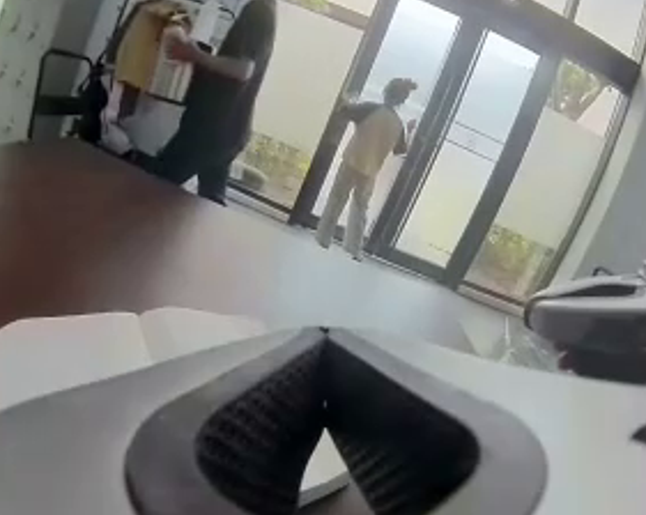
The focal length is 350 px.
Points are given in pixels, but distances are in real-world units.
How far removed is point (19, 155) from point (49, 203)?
23.4cm

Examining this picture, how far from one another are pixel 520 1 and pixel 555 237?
2279mm

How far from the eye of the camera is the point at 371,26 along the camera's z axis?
2.515m

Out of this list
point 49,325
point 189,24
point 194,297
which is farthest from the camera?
point 189,24

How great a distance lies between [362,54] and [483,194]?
1.691m

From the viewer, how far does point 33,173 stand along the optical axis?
0.611m

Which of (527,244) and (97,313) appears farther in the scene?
(527,244)

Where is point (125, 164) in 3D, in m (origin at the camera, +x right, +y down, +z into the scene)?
(-0.568, -0.241, 0.887)

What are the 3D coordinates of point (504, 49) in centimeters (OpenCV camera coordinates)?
(165.5, -175.1, 249.6)

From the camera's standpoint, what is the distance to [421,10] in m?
2.433

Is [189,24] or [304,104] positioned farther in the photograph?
[304,104]

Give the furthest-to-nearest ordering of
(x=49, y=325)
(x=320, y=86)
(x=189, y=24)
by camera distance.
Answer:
(x=320, y=86)
(x=189, y=24)
(x=49, y=325)

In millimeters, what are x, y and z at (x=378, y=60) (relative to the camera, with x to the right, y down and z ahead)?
(495, -1671, 2645)

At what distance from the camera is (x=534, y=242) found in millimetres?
3158

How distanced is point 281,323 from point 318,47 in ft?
9.213

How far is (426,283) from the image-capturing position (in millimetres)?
3271

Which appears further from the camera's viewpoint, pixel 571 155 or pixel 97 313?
pixel 571 155

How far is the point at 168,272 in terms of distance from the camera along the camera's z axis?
0.585 m

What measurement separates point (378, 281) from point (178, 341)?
60.9 centimetres

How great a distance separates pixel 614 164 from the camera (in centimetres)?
262.8

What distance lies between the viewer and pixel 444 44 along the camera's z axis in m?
2.537

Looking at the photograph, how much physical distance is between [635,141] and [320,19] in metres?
3.088

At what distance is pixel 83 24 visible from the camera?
7.509 ft
